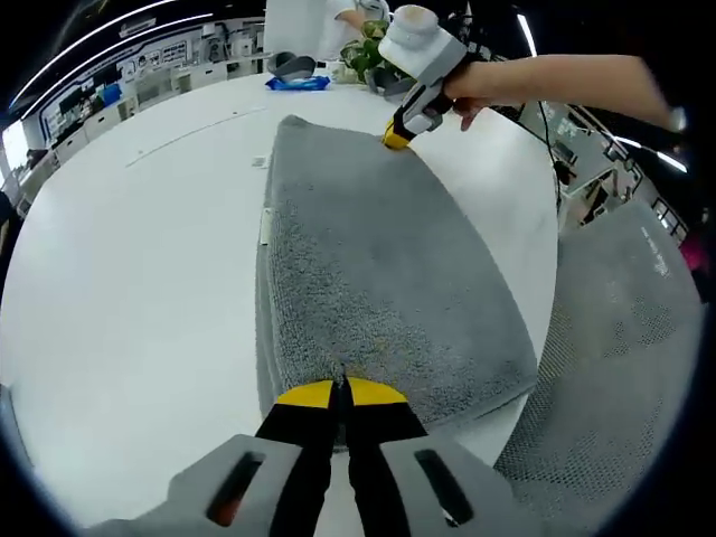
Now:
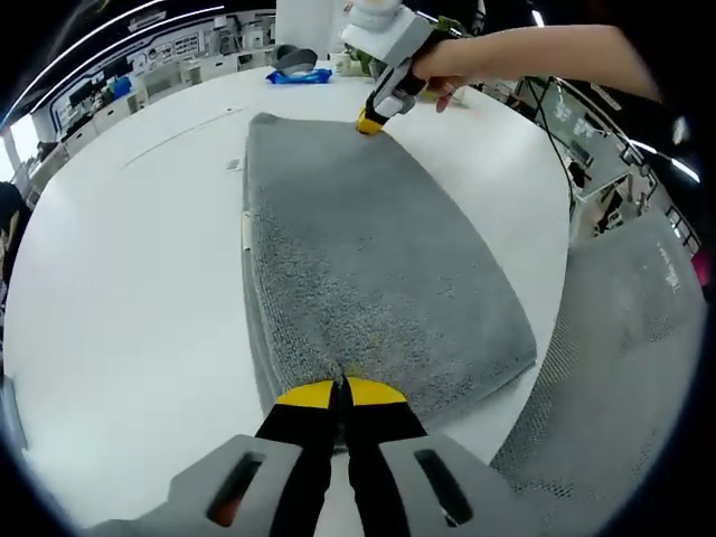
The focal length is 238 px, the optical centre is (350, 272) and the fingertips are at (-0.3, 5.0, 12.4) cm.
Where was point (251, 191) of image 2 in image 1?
[274, 189]
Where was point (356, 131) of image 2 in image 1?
[382, 144]
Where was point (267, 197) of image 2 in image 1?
[290, 196]
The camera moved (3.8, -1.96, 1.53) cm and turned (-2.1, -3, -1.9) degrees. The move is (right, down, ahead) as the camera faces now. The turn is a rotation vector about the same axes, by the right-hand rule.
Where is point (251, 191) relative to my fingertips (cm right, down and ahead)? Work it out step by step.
Same point in image 1: (274, 189)
Lens distortion: too large to triangulate
Depth by eye ~ 17.8 cm
Right of the camera ~ -8.2 cm
Down from the camera ~ -6.7 cm
From the fingertips = (right, down, depth) - fingertips = (-8.2, -6.7, 17.8) - (-0.3, 5.0, 12.4) = (-7.9, -11.7, 5.4) cm
Would the fingertips close on that exact spot? no
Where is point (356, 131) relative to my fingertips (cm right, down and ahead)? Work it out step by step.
Same point in image 1: (382, 144)
Lens distortion: too large to triangulate
Depth by eye ~ 26.3 cm
Right of the camera ~ 0.8 cm
Down from the camera ~ -17.8 cm
From the fingertips = (right, down, depth) - fingertips = (0.8, -17.8, 26.3) - (-0.3, 5.0, 12.4) = (1.1, -22.8, 13.9) cm
Would the fingertips close on that exact spot? no
